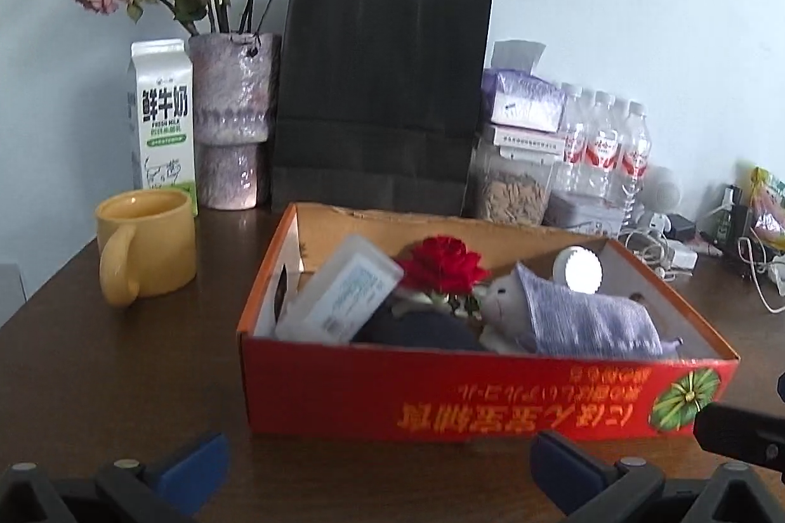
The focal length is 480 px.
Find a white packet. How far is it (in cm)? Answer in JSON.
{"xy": [346, 291], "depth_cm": 28.9}
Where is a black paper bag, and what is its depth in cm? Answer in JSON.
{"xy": [377, 98], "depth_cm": 54.8}
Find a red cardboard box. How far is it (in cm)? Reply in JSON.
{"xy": [485, 396], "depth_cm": 25.6}
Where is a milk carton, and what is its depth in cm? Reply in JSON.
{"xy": [162, 117], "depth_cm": 48.6}
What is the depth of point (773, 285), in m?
0.64
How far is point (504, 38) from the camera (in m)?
0.60
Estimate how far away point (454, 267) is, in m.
0.29
